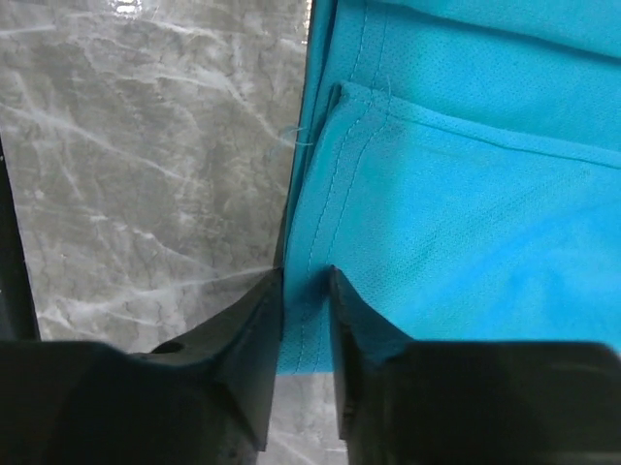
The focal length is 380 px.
<question>the camera and pixel (x=157, y=24) more than 0.2 m apart?</question>
<answer>Nope</answer>
<question>Checking: how far is pixel (x=201, y=212) from my camera right now? Measure in m. Reply in plain English.</question>
<answer>It's about 0.135 m away.</answer>
<question>What's the camera's distance to pixel (x=315, y=348)? Measure in m. Reply in plain English.</question>
<answer>About 0.158 m.</answer>
<question>Give the depth of pixel (x=323, y=141) relative to the camera. Measure in m. Reply in plain English.</question>
<answer>That's 0.129 m.</answer>
<question>Depth to pixel (x=554, y=332), please. Measure in m. Reply in plain English.</question>
<answer>Its depth is about 0.190 m.</answer>
<question>Determine whether pixel (x=298, y=309) is positioned at a distance of less than 0.2 m from the camera.</question>
<answer>Yep</answer>
<question>What is the true 3D distance from pixel (x=323, y=141) to pixel (x=250, y=383)? Measure in m. Reply in plain English.</question>
<answer>Somewhere around 0.079 m.</answer>
<question>Pixel (x=201, y=212) to pixel (x=315, y=348), how far? Measure in m. Reply in plain English.</question>
<answer>Estimated: 0.072 m.</answer>
